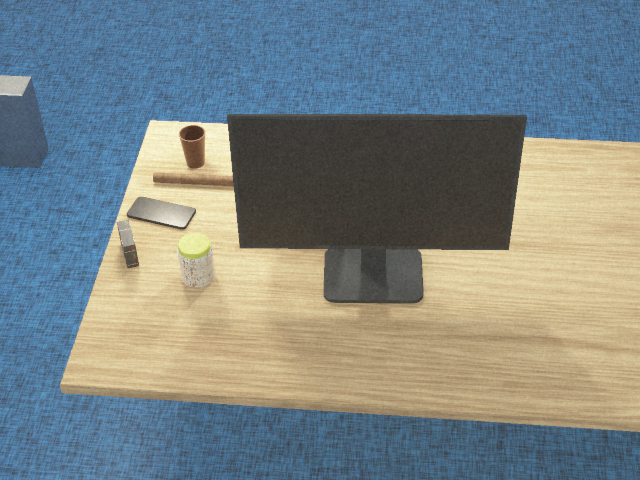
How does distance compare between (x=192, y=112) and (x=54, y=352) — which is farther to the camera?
(x=192, y=112)

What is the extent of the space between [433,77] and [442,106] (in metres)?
0.19

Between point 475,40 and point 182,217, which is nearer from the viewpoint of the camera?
point 182,217

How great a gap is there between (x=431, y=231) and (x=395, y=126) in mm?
296

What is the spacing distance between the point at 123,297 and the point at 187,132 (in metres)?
0.50

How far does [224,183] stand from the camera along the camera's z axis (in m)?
2.69

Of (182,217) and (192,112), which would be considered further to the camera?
(192,112)

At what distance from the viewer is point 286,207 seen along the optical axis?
7.647ft

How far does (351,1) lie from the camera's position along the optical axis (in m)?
4.76

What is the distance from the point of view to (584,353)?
229.7cm

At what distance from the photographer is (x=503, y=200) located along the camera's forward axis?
7.542 feet

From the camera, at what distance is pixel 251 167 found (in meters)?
2.26

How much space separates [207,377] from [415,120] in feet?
2.21

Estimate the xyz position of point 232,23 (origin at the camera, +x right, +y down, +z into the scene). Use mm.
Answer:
(-369, -913, 4651)

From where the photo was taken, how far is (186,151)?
8.910 ft

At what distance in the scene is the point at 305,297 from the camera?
7.967 feet

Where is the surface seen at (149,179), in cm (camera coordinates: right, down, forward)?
(-42.2, -15.0, 272.9)
